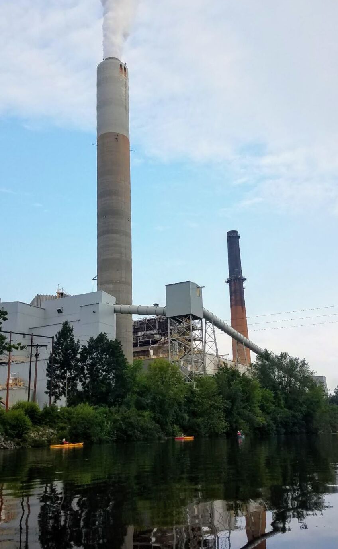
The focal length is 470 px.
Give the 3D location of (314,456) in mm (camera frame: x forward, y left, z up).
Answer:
(21420, -6642, -8313)

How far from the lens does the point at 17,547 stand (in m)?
5.60

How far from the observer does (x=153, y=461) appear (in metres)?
18.3

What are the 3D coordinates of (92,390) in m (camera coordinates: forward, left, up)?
(44.25, 7.25, -10.92)

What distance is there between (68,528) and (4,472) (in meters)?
9.57

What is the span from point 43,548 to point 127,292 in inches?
2279

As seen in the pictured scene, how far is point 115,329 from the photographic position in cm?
5937

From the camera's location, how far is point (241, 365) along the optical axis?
7367 centimetres

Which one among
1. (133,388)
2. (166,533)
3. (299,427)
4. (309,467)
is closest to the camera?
(166,533)

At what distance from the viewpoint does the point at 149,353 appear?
70.5m

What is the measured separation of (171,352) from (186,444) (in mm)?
24854

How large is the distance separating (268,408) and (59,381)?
26.7 meters

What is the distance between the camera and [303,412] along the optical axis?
6208 cm

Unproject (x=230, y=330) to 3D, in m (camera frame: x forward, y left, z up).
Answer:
(66.83, -8.73, -8.03)

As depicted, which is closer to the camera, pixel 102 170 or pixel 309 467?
pixel 309 467

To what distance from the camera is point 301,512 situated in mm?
7684

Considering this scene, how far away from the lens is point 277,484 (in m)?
11.0

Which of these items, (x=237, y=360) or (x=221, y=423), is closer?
(x=221, y=423)

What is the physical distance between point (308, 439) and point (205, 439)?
34.1ft

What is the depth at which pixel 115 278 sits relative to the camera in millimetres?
62938

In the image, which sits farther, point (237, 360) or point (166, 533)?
point (237, 360)

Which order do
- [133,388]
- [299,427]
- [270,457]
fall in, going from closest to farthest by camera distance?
[270,457] < [133,388] < [299,427]

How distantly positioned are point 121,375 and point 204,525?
3860cm
